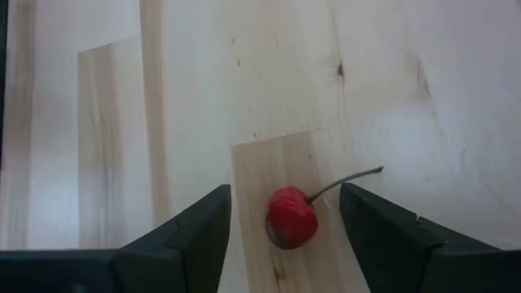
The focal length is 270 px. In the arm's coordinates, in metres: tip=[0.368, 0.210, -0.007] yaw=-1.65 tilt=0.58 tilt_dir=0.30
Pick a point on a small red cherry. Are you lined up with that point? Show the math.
Small red cherry: pixel (291, 216)
Spot straight below the gripper: (286, 193)
Error right in the picture ≈ 0.003 m
Error up in the picture ≈ -0.008 m
Picture right, in the arm's axes = (cos(yaw), sin(yaw)) = (cos(-1.65), sin(-1.65)) = (-0.079, -0.997)
Picture up, in the arm's axes = (-sin(yaw), cos(yaw)) = (0.997, -0.079)
Move = error right × picture right + error up × picture up = 0.003 × (-0.079, -0.997) + (-0.008) × (0.997, -0.079) = (-0.008, -0.002) m
Target = tip + move = (0.368, 0.210) + (-0.008, -0.002) = (0.360, 0.208) m
Distance to move = √((-0.008)² + (-0.002)²) = 0.008 m
Lined up (within 0.02 m)? 0.008 < 0.02, so yes
